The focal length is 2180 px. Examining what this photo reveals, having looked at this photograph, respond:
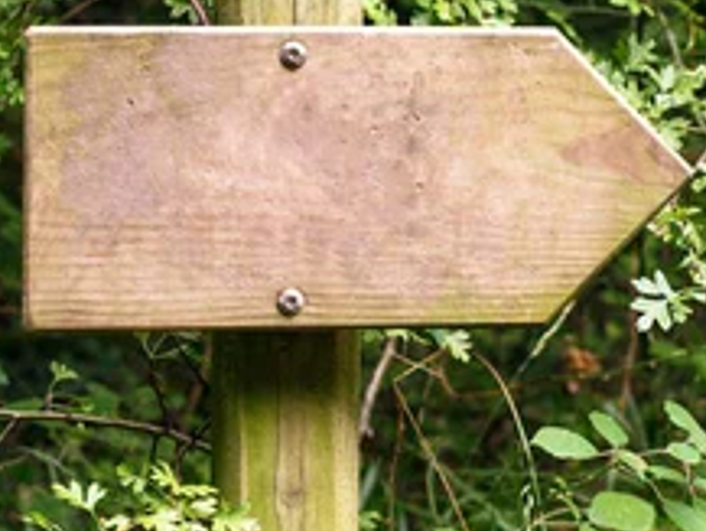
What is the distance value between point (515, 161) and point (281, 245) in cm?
27

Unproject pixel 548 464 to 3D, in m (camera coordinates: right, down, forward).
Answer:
(0.37, 0.38, 4.13)

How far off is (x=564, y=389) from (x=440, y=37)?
7.76ft

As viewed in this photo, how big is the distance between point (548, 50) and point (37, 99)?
0.55 metres

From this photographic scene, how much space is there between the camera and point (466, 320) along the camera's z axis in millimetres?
2399

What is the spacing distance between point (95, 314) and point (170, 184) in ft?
0.52

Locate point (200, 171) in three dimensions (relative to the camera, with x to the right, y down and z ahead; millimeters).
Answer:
(-161, -100, 2314)

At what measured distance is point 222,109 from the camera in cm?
231

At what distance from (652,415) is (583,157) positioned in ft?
7.16

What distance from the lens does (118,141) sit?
7.54 ft

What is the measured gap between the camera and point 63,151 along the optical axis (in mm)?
2294

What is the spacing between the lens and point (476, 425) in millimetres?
4443

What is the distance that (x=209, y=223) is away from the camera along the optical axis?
7.62 ft

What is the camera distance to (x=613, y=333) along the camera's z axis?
15.6 ft

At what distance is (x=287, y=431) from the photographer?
2.51m

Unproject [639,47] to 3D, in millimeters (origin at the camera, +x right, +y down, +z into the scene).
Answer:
(381, -290, 2895)

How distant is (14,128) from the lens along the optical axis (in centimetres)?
534

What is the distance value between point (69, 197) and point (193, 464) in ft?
4.29
